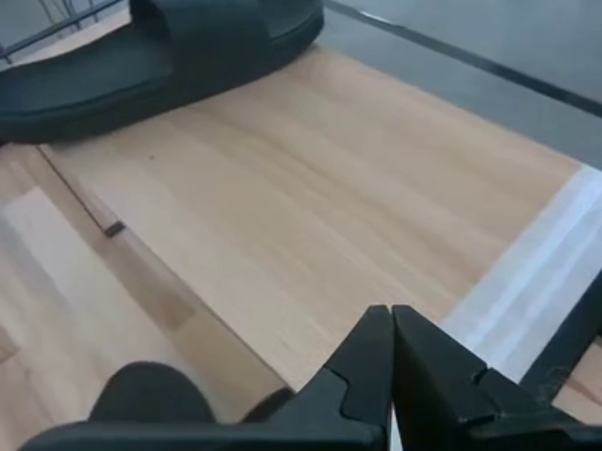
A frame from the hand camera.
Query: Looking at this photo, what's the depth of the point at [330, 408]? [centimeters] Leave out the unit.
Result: 6.1
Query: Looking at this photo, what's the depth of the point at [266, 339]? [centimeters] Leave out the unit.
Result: 22.1
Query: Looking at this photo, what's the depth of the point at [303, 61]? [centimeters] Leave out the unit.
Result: 36.2
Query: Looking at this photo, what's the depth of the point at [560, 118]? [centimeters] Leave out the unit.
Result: 173.7
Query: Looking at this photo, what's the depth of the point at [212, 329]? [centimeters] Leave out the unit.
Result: 40.3
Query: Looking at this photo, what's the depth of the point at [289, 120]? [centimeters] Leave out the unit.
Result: 32.0
